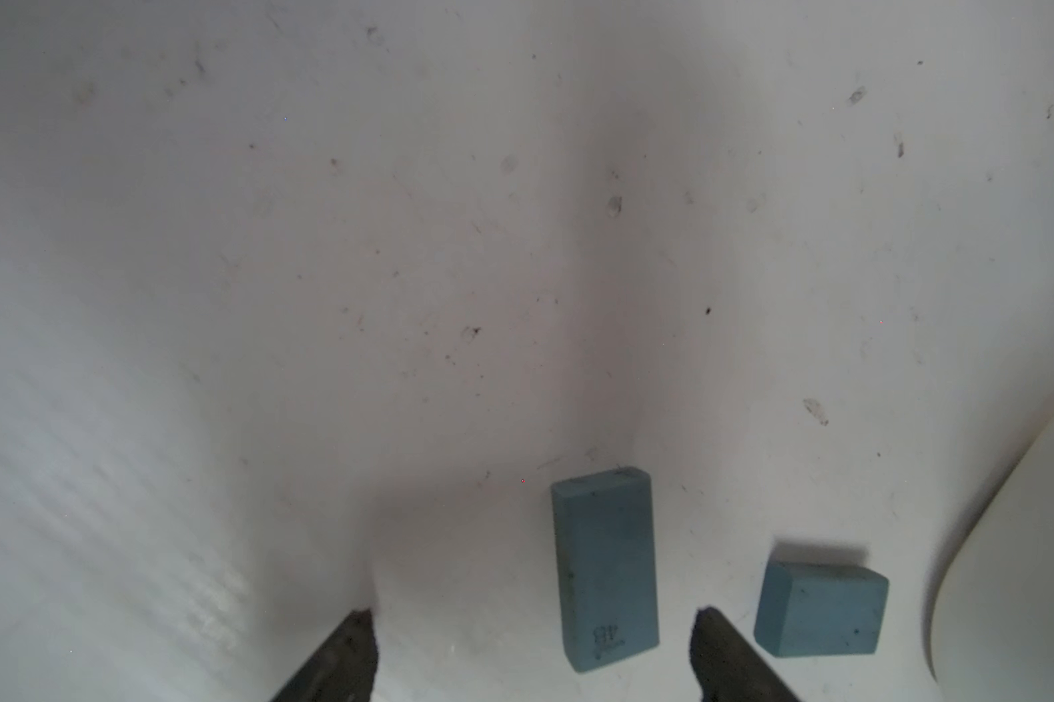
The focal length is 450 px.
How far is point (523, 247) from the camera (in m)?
0.107
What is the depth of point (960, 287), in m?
0.161
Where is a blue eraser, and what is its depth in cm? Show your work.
Position in the image: (605, 565)
Endpoints: (599, 472), (614, 662)
Size in the image = √((614 − 599)² + (662 − 472)²) = 191 px
Actual size ≈ 4.6 cm
Depth = focal length × actual size ÷ size in the image = 450 × 4.6 ÷ 191 = 10.8 cm
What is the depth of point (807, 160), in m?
0.133
